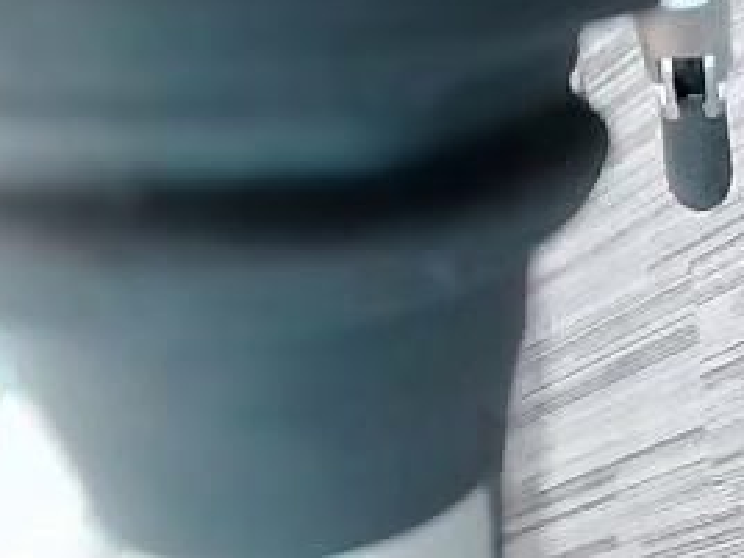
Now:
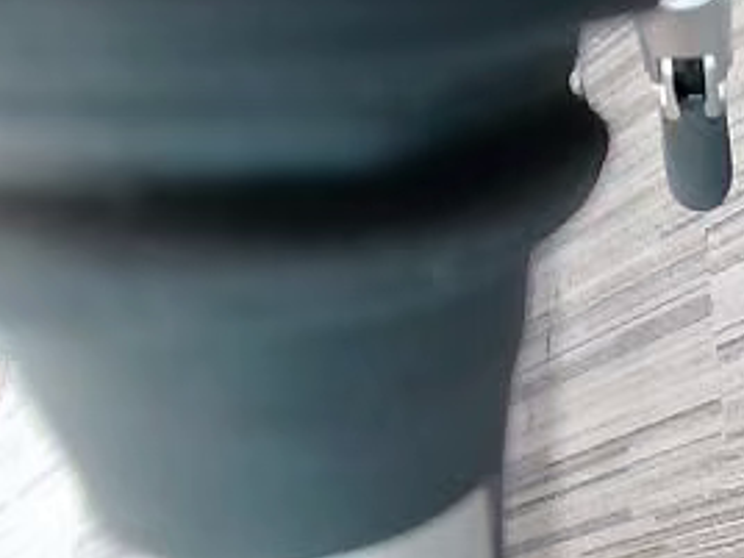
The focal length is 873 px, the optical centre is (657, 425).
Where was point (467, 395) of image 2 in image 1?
on the gripper
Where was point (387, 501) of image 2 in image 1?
on the gripper
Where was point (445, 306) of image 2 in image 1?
on the gripper
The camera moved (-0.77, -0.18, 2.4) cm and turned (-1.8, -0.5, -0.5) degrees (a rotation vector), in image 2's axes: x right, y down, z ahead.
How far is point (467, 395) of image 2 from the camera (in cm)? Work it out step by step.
Same point in image 1: it moves with the camera, so can't triangulate
Depth ≈ 7.2 cm
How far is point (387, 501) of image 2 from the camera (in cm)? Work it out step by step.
Same point in image 1: it moves with the camera, so can't triangulate
Depth ≈ 7.3 cm
